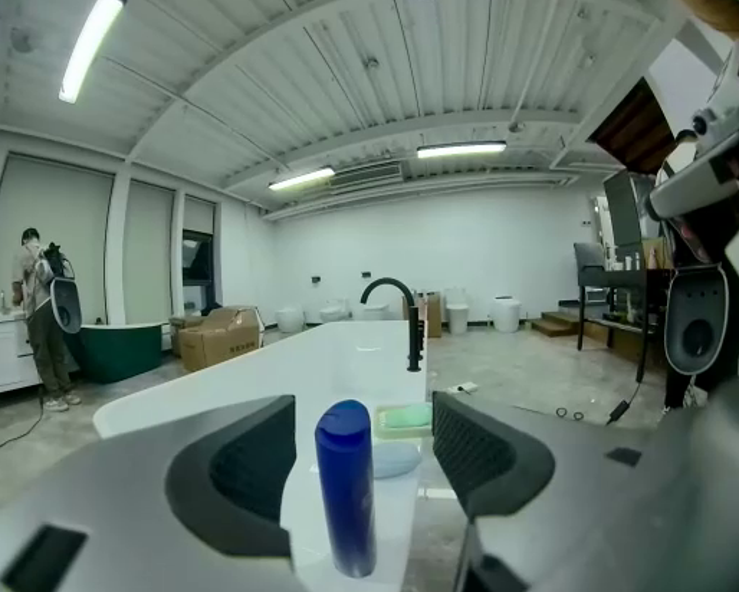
> Find the real distance, not the image one, between the spot at pixel (x=319, y=384) and the spot at pixel (x=473, y=342). [feet]
7.5
> So which is further, the spot at pixel (x=319, y=384) or the spot at pixel (x=411, y=140)?
spot at pixel (x=411, y=140)
> how far away is the spot at pixel (x=355, y=224) from the camera in this shot
[feet]
13.7
> Estimate how far from the lens the spot at pixel (x=513, y=112) is. [feet]
6.1
